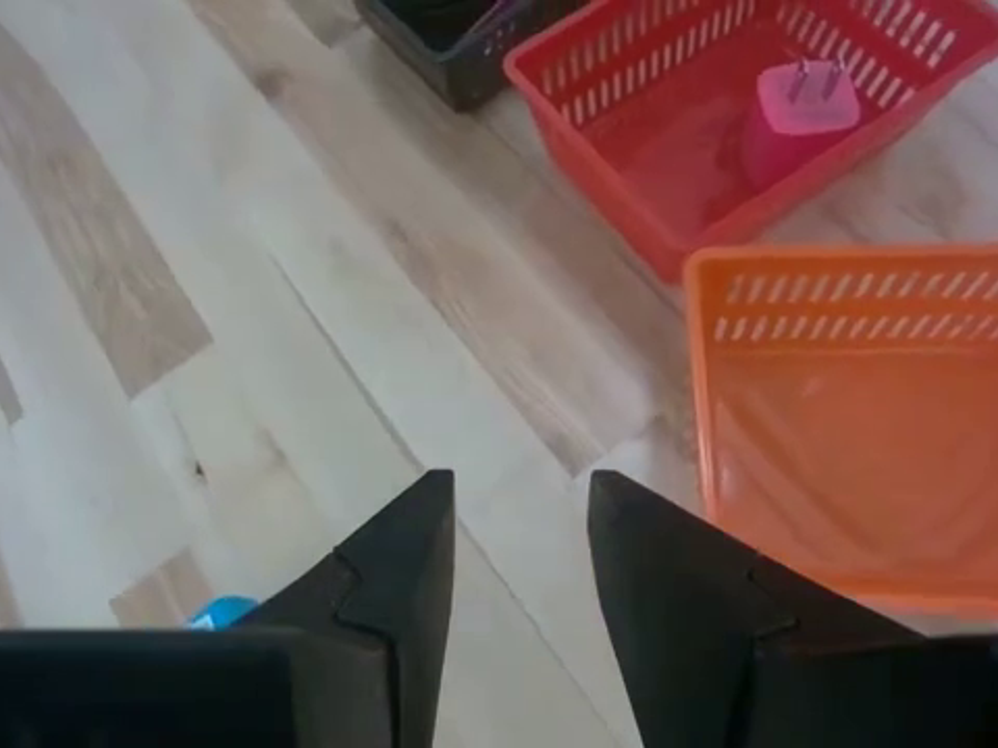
The lateral offset of the orange bin seen at 915,418 from the gripper fingertips is 16.0 cm to the right.
The lateral offset of the pink charger seen at 795,104 from the gripper fingertips is 12.0 cm to the right.
In the end effector frame, the vertical misalignment between the approach axis and the pink charger seen at 795,104 is 6.4 cm up.
The forward distance from the fingertips along the approach axis to the orange bin seen at 915,418 is 13.5 cm.
The approach-axis offset between the TCP and the pink charger seen at 795,104 is 18.9 cm.
